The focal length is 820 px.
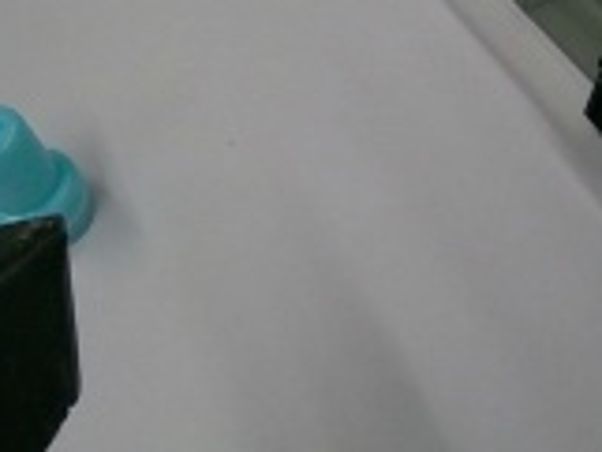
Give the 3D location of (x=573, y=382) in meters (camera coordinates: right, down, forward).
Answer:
(0.062, 0.036, 0.181)

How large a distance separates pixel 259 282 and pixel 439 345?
48 mm

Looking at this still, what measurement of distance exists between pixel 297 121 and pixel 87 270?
6.9cm

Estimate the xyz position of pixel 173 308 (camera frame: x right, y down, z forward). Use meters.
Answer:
(-0.031, 0.020, 0.208)

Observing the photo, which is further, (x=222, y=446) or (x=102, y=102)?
(x=102, y=102)

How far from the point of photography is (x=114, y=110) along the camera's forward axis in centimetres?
24.5

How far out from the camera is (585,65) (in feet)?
0.725

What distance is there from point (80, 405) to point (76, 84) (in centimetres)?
10.3

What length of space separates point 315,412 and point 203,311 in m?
0.039

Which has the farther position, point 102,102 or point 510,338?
point 102,102

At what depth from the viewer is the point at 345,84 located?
0.238 metres

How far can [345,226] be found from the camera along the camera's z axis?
0.696ft

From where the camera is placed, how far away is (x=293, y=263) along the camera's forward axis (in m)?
0.209

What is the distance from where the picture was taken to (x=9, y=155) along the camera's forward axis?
0.641ft

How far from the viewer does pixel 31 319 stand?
0.084 m

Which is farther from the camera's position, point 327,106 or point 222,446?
point 327,106

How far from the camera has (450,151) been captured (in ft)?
0.719

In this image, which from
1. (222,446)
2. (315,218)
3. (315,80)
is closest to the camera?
(222,446)

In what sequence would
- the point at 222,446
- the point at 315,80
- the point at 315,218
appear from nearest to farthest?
1. the point at 222,446
2. the point at 315,218
3. the point at 315,80

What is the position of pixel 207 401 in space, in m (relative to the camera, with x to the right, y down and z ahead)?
(-0.021, 0.040, 0.193)

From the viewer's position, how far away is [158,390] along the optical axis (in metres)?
0.197

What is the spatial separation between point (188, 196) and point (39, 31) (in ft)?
0.287

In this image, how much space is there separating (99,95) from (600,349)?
0.525ft
